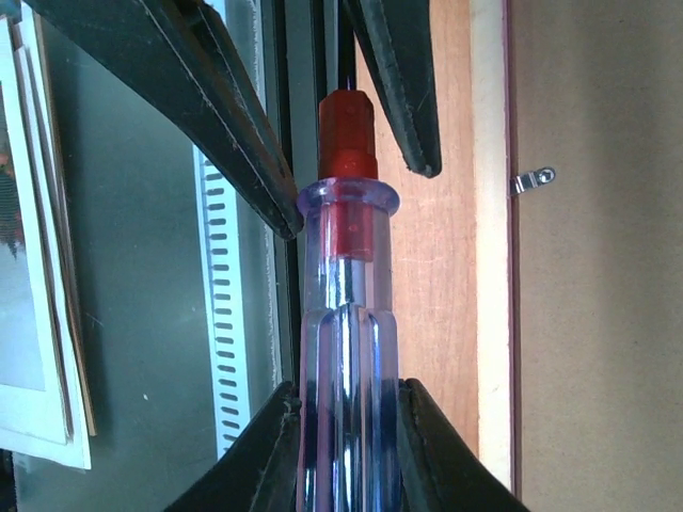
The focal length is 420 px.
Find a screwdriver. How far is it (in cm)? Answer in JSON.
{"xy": [349, 472], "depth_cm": 7.7}
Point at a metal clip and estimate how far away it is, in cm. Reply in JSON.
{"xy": [531, 180], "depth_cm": 19.6}
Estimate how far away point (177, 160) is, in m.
0.33
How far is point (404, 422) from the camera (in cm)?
7.4
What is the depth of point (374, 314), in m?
0.09
